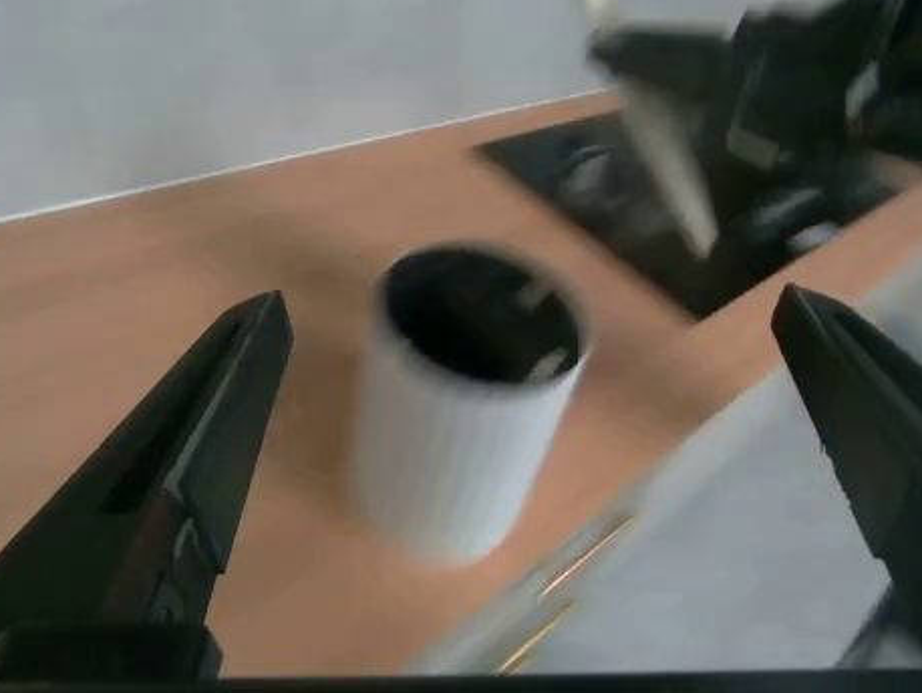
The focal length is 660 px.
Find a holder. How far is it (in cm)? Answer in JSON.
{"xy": [455, 422], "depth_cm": 37.5}
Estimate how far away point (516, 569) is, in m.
0.497
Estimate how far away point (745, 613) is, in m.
1.385
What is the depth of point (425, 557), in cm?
48.3
